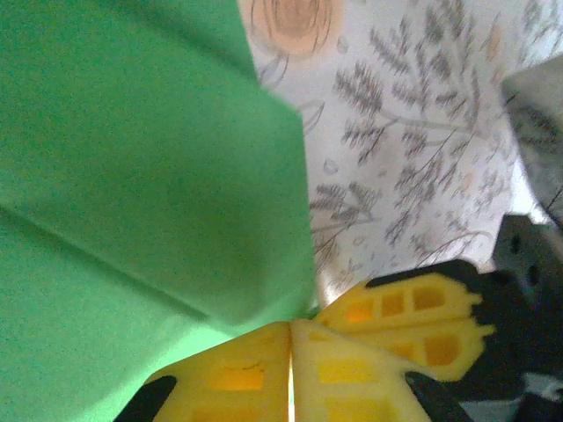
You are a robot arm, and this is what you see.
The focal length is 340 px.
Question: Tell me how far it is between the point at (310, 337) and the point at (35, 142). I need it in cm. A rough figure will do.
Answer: About 7 cm.

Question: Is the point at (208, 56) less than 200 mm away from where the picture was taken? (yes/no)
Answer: Yes.

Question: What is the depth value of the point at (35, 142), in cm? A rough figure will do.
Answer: About 6 cm.

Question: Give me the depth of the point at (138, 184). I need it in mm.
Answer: About 76 mm.

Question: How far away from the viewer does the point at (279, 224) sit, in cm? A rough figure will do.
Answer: About 11 cm.

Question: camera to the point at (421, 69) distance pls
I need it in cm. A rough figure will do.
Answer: About 13 cm.

